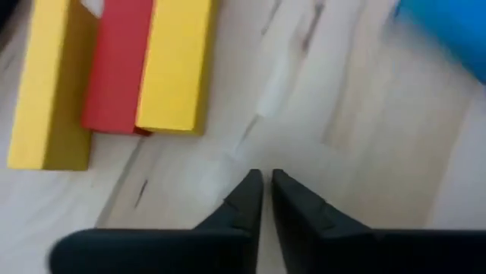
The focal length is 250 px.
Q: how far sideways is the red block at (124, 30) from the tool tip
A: left: 58 mm
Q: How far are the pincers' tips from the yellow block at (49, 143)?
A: 86 mm
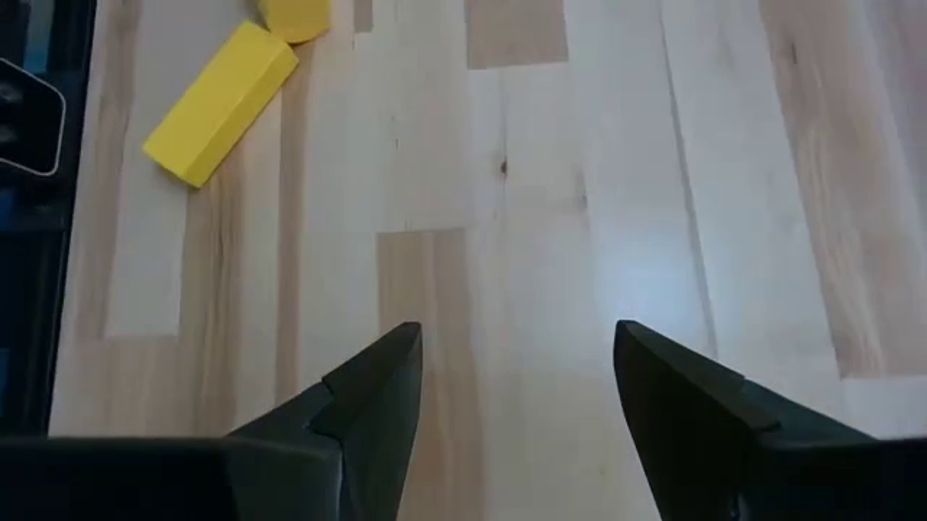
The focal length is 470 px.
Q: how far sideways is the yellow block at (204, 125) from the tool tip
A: left: 123 mm
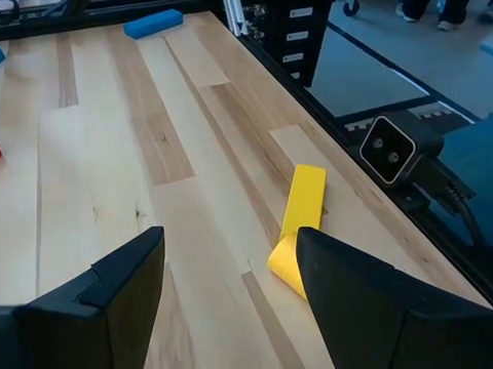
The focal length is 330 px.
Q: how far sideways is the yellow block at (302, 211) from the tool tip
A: right: 63 mm
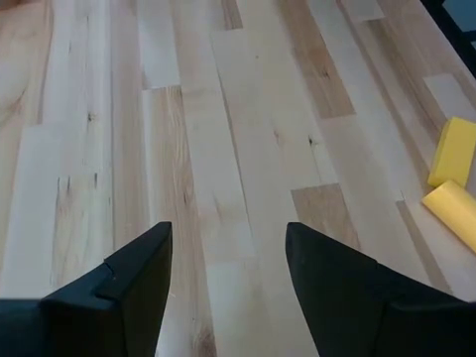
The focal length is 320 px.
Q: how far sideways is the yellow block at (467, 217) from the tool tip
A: right: 198 mm
